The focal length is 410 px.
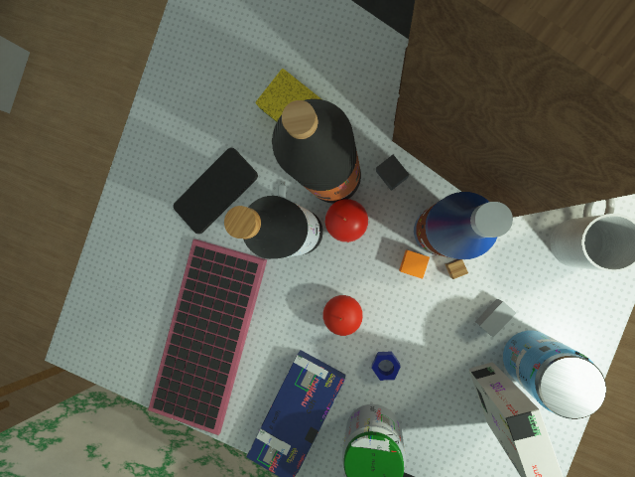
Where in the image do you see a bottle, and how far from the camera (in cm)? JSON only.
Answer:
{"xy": [275, 228], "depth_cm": 43.4}

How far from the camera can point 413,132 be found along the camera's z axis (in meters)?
0.535

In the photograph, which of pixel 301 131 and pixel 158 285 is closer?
pixel 301 131

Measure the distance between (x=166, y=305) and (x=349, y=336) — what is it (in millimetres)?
319

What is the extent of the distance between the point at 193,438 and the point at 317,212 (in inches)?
23.18

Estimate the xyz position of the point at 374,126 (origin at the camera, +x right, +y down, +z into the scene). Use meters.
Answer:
(0.092, -0.180, 0.654)

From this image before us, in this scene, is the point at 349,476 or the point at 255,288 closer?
the point at 349,476

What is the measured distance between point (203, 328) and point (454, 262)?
41.5 centimetres

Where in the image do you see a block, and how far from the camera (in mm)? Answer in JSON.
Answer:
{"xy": [392, 172], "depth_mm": 613}

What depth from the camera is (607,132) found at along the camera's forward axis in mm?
260

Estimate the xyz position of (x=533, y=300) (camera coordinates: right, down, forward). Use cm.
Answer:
(32.8, 9.4, 61.7)

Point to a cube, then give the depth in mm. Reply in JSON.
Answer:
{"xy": [414, 263], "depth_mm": 608}

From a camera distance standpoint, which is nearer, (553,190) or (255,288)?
(553,190)

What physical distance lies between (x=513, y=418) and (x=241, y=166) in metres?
0.520

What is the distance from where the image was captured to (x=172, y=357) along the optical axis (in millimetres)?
679

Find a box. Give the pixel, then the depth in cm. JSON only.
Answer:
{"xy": [296, 415], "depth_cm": 63.5}

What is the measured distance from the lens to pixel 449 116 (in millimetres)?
408

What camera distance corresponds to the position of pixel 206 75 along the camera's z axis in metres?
0.695

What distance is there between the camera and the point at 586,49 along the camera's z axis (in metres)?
0.225

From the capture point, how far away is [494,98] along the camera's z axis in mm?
318

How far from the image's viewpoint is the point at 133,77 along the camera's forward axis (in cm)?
156.6
